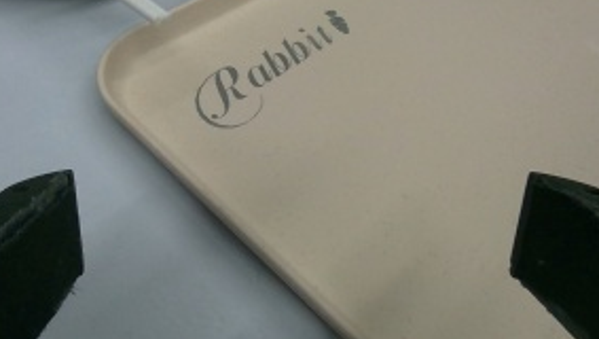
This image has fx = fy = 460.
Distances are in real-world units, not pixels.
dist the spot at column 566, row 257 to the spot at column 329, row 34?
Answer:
Around 7.0 inches.
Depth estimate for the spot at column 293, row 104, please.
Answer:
Around 8.1 inches.
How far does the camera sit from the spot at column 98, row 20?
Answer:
Around 8.9 inches.
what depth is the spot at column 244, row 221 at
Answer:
Around 6.6 inches.
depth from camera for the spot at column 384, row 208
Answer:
Around 7.0 inches.
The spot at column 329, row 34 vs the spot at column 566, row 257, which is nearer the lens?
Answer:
The spot at column 566, row 257.
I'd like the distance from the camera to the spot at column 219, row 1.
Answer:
Around 9.2 inches.
